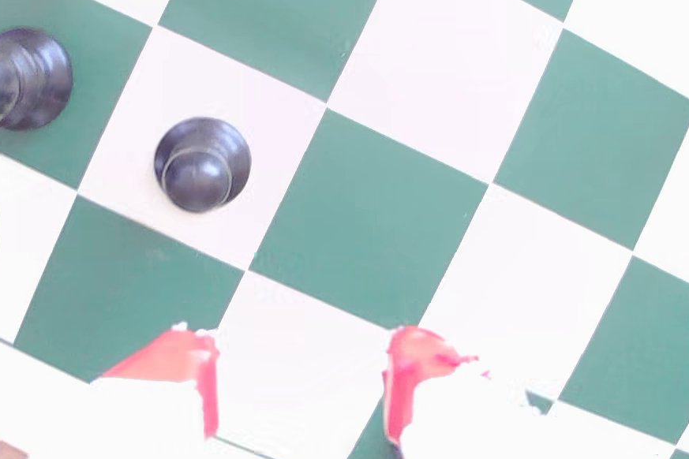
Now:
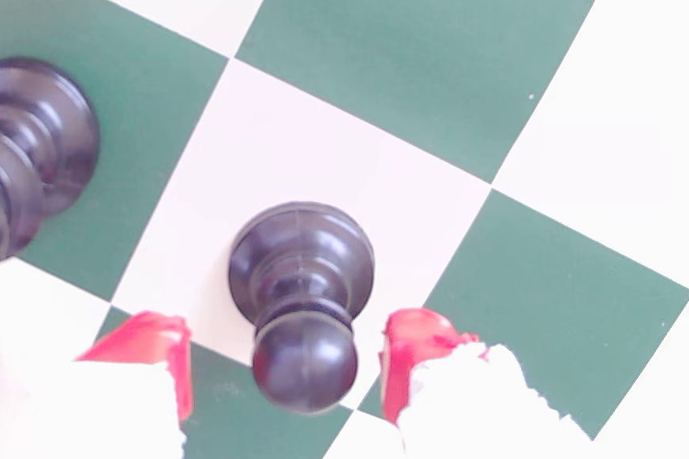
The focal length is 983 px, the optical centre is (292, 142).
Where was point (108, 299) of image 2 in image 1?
[75, 188]
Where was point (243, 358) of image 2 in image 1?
[167, 232]
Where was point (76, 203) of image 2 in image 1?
[54, 121]
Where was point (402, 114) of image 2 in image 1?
[263, 59]
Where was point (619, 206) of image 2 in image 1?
[419, 120]
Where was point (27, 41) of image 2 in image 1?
[29, 18]
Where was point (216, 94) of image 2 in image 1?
[145, 49]
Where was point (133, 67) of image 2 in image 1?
[95, 33]
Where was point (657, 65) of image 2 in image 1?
[435, 22]
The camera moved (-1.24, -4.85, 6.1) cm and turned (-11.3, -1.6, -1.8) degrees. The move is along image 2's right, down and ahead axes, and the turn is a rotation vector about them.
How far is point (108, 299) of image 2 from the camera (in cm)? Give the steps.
Match in image 1: (75, 188)
Lens distortion: small
Without the rotation = (75, 188) rotated by (11.3, 1.6, 1.8) degrees = (103, -13)
Shift in y = -13 - 299 = -312 px
Pixels from centre = -13 - 142 = -155 px
Depth = (focal length * move down - pixels from centre * move ahead) / shift = (983 * (-4.85) - (-155) * 6.1) / (-312) = (-4767.55 - (-945.5)) / (-312) = -3822.05 / (-312) = 12.3 cm
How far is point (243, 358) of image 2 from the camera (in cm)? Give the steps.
Match in image 1: (167, 232)
Lens distortion: small
Without the rotation = (167, 232) rotated by (11.3, 1.6, 1.8) degrees = (195, 34)
Shift in y = 34 - 358 = -324 px
Pixels from centre = 34 - 142 = -108 px
Depth = (focal length * move down - pixels from centre * move ahead) / shift = (983 * (-4.85) - (-108) * 6.1) / (-324) = (-4767.55 - (-658.8)) / (-324) = -4108.75 / (-324) = 12.7 cm
